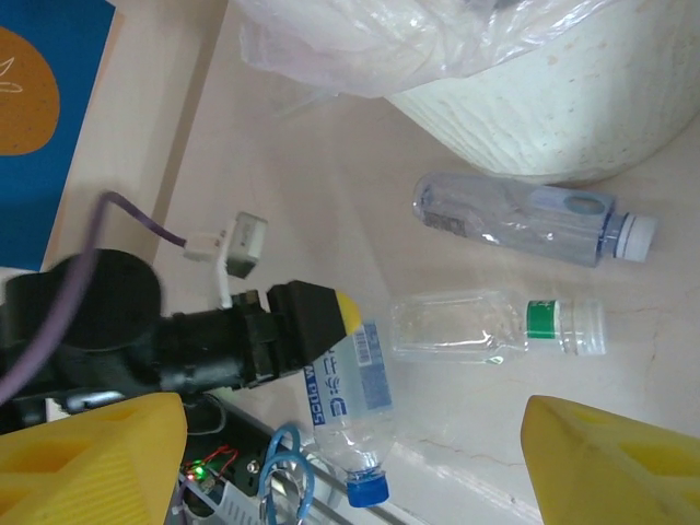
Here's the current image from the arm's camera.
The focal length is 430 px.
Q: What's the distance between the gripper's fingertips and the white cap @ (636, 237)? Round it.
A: about 11 inches
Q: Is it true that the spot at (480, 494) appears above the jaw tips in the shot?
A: no
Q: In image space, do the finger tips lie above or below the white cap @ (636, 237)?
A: below
